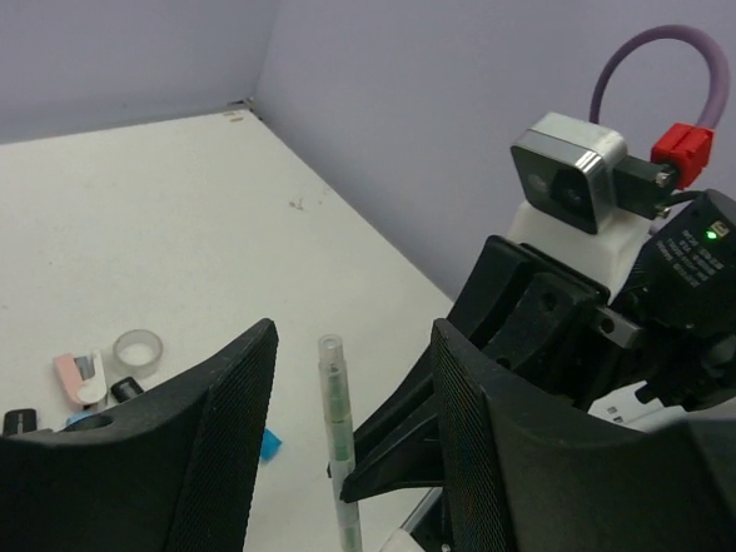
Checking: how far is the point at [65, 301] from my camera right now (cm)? About 54.4 centimetres
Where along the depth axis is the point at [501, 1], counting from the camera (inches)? About 25.4 inches
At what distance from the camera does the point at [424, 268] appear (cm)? About 86.8 centimetres
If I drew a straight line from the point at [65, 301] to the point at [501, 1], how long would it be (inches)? About 25.9 inches
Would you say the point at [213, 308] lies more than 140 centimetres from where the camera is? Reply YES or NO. NO
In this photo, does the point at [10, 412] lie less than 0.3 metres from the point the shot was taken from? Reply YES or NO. NO
